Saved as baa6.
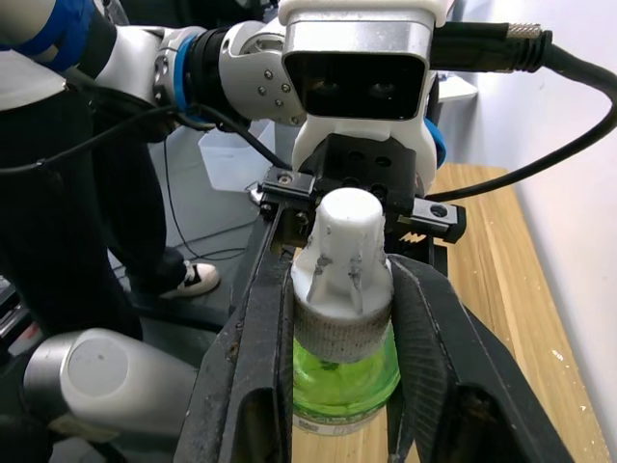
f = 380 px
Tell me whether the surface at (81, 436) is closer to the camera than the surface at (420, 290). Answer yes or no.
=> No.
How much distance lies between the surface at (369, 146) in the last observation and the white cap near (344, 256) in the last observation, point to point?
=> 3.1 inches.
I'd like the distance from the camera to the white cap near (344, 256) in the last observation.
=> 3.2 inches.
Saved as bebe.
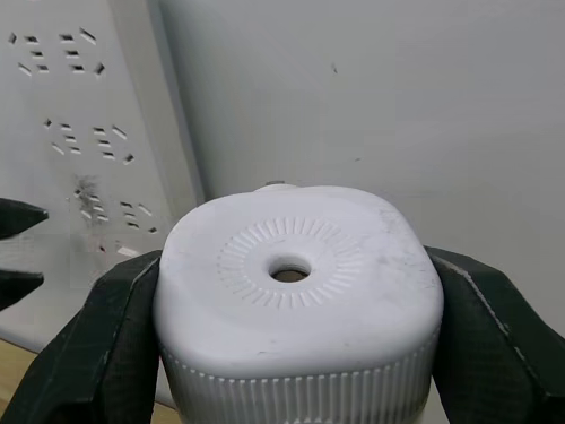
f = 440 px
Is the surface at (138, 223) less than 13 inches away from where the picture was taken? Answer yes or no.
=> Yes.
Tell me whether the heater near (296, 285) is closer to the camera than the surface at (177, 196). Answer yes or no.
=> Yes.
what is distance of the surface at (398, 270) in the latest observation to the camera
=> 3.3 inches.
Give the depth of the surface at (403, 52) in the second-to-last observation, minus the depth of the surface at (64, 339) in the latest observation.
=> 1.3 inches.
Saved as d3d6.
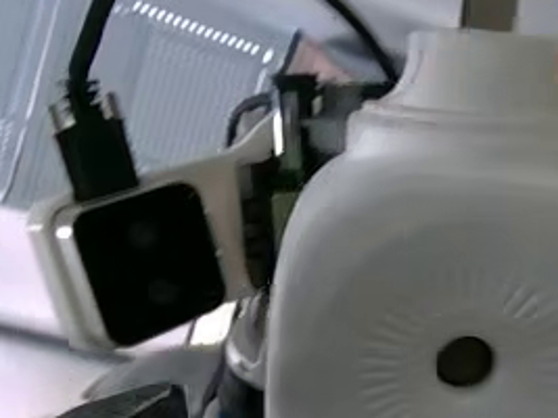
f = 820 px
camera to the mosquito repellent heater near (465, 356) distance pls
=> 4.2 inches.
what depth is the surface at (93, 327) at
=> 9.0 inches.
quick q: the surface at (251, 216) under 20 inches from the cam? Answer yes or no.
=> Yes.
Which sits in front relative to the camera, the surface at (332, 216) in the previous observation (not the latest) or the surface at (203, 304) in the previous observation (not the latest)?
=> The surface at (203, 304) in the previous observation (not the latest).
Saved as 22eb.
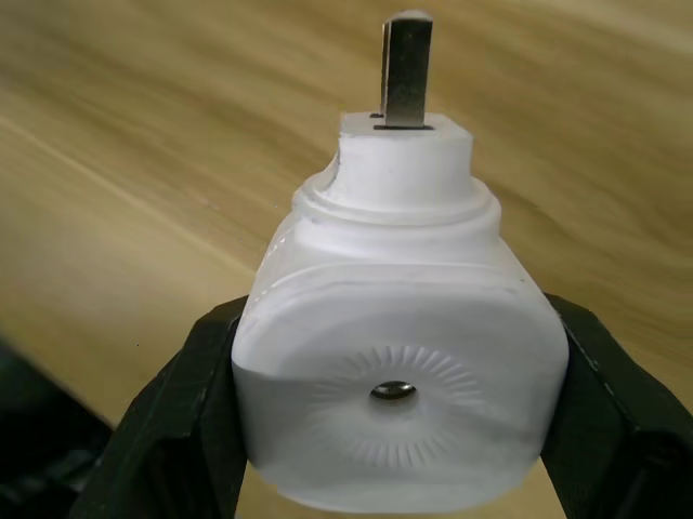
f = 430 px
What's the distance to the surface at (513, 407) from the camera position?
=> 2.8 inches.
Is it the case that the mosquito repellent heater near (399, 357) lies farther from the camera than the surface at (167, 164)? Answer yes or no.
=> No.
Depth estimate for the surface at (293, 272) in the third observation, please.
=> 4.1 inches.
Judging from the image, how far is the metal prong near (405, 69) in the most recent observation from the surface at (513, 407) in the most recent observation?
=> 2.3 inches.
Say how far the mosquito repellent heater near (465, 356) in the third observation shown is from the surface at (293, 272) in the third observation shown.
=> 1.0 inches.
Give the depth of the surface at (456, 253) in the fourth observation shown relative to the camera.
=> 2.6 inches.
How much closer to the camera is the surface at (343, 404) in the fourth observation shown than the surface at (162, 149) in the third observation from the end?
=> 4.8 inches.
